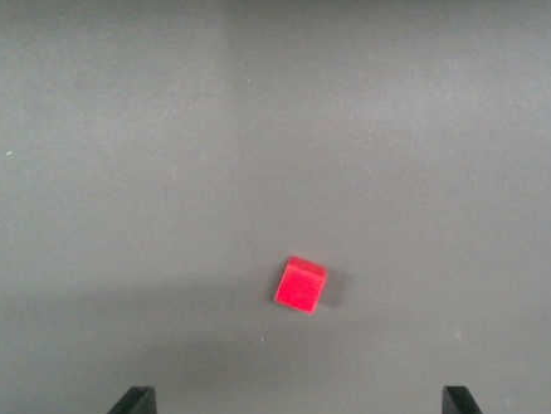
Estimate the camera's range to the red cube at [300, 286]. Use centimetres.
43.2 centimetres.
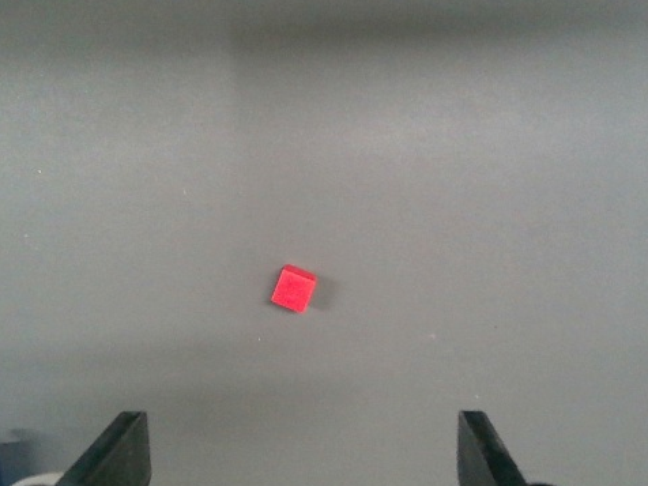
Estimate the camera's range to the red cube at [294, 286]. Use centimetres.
54.6 centimetres.
